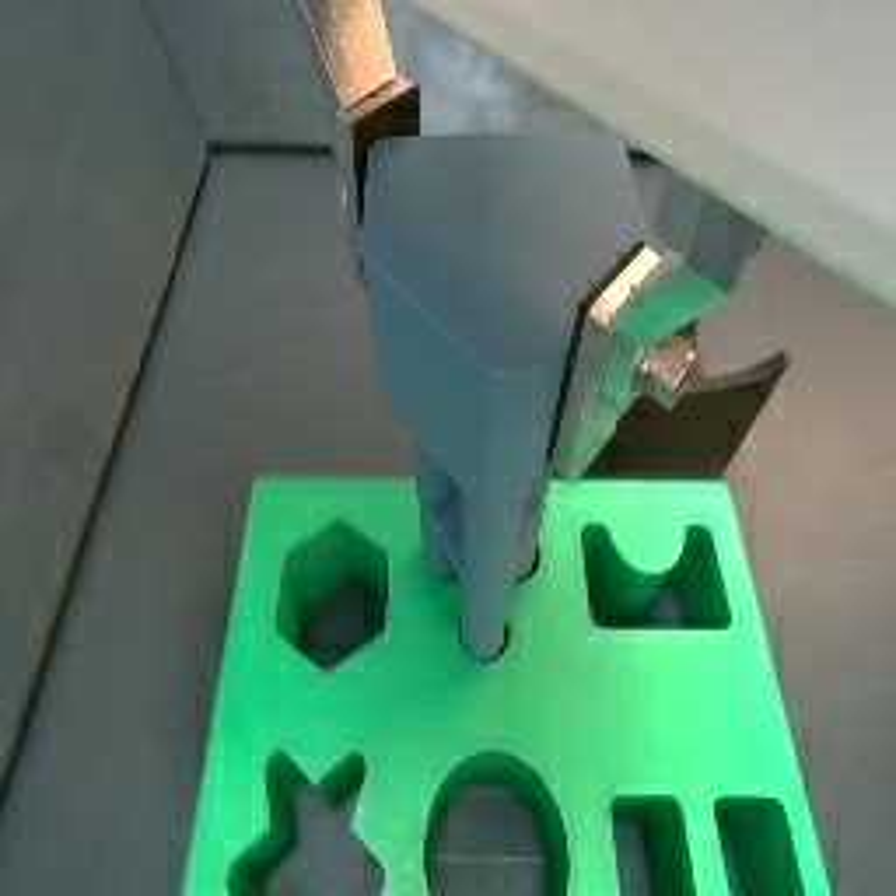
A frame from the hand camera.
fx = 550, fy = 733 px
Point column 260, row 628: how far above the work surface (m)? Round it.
0.05
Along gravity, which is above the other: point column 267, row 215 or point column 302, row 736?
point column 302, row 736
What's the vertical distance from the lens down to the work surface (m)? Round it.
0.28
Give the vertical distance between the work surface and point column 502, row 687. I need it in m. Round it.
0.05
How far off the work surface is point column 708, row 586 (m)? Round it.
0.04
